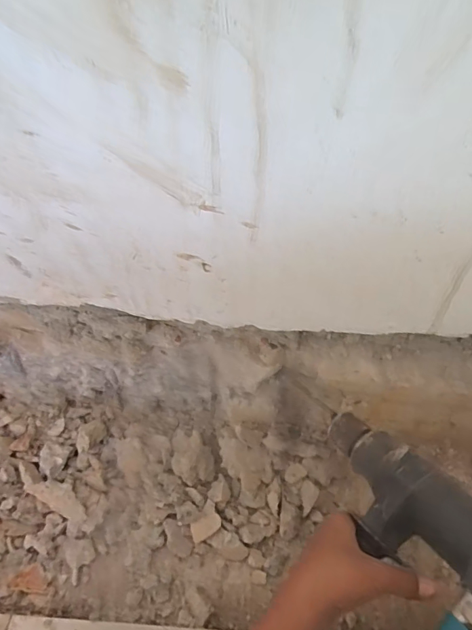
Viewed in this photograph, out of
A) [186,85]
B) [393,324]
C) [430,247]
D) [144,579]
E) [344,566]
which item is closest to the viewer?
[186,85]

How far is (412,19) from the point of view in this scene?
10.48 inches

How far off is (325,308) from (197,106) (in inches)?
10.30

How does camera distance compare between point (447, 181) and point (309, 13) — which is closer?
point (309, 13)

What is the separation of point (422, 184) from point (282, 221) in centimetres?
11.9

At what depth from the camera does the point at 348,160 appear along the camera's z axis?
34.8 centimetres

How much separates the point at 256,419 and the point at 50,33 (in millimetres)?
569

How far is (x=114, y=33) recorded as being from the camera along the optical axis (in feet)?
0.949

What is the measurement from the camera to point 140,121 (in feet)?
1.109

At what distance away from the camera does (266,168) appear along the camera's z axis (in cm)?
36.0

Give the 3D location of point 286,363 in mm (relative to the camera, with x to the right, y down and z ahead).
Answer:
(71, 68, 624)

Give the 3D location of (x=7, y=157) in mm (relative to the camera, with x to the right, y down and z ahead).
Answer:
(-191, -132, 370)

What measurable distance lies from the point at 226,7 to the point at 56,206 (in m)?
0.229

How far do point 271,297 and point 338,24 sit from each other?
0.269m

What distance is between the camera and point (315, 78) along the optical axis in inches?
11.80

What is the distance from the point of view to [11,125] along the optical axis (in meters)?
0.347

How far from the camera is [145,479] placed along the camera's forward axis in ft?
2.184

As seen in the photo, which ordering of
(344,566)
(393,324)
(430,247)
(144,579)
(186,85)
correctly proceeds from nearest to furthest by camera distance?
(186,85), (344,566), (430,247), (393,324), (144,579)

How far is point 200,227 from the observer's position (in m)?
0.417

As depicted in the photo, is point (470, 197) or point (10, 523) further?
point (10, 523)

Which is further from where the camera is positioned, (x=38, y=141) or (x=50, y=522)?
(x=50, y=522)

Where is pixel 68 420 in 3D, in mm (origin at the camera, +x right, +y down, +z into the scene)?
(-275, 173, 724)

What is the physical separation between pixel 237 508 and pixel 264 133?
541 millimetres
